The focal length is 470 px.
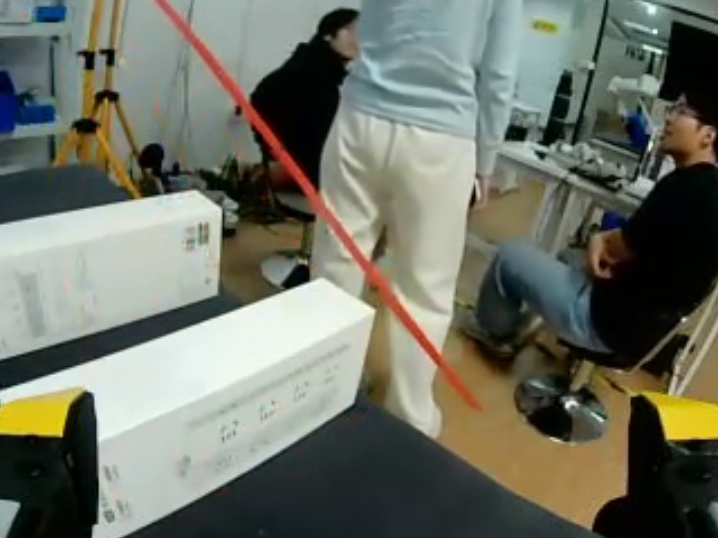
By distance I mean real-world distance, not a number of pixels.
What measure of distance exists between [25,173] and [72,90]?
5.474 ft

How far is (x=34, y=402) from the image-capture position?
0.269 ft

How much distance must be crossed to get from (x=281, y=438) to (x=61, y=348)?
0.775ft

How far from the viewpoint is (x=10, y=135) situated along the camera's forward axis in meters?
1.44

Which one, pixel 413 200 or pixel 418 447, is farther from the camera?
pixel 413 200

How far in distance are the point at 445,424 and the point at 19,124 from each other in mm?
1995

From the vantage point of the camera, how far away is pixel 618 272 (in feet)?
3.80

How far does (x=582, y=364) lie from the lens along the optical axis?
1488 mm

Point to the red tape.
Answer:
(283, 155)

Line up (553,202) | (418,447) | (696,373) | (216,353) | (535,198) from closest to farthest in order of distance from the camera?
(216,353)
(418,447)
(553,202)
(696,373)
(535,198)

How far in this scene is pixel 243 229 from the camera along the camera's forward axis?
2.49 meters

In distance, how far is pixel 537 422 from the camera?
150.8cm

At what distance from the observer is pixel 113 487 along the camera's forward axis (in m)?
0.23

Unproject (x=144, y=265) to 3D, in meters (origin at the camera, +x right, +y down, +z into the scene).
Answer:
(-0.212, 0.002, 0.438)

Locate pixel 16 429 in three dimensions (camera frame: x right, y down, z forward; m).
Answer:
(-0.067, 0.035, 0.072)

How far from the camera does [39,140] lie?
6.214 ft

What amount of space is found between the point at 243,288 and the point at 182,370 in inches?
70.20
